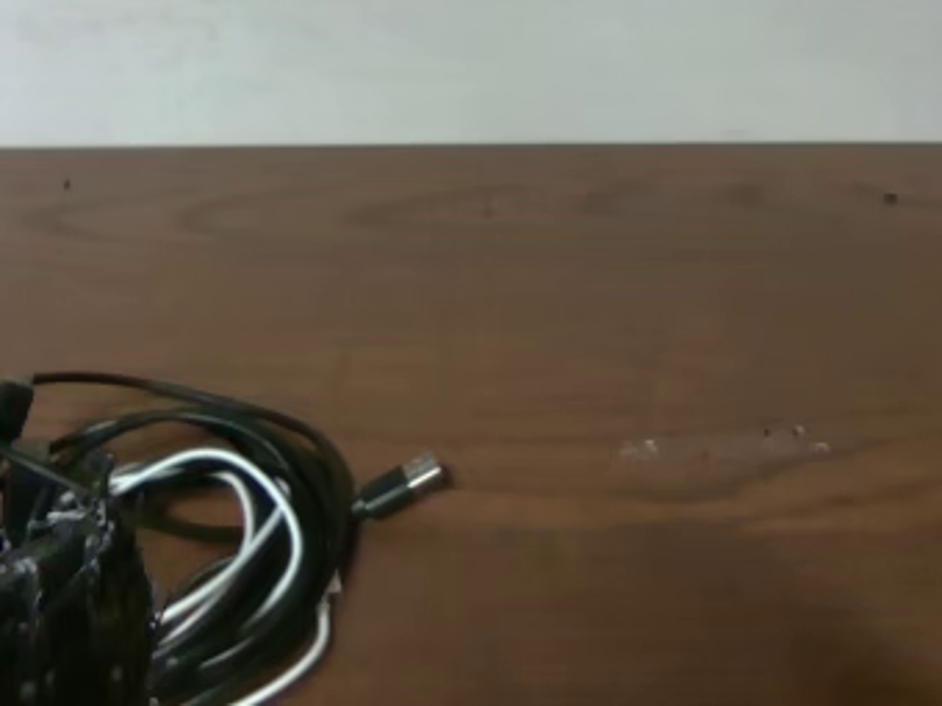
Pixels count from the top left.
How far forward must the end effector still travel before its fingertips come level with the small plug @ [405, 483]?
194 mm
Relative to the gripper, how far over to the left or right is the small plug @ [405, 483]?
65 mm left
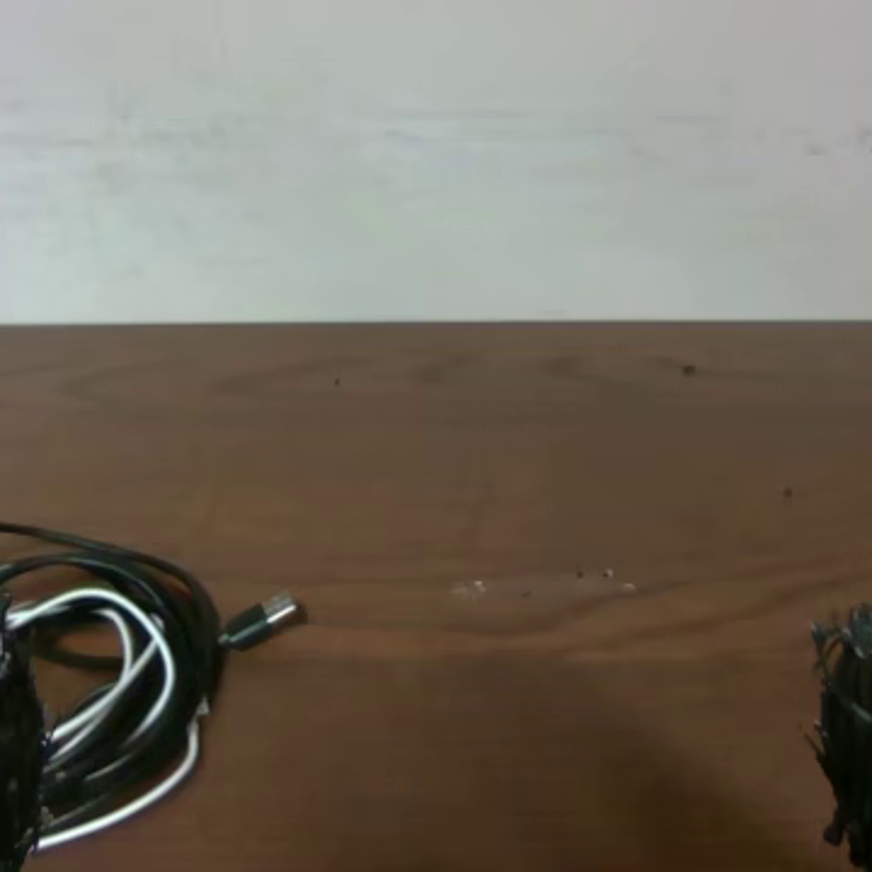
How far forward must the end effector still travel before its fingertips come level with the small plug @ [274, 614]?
197 mm
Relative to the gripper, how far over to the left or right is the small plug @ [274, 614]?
61 mm left
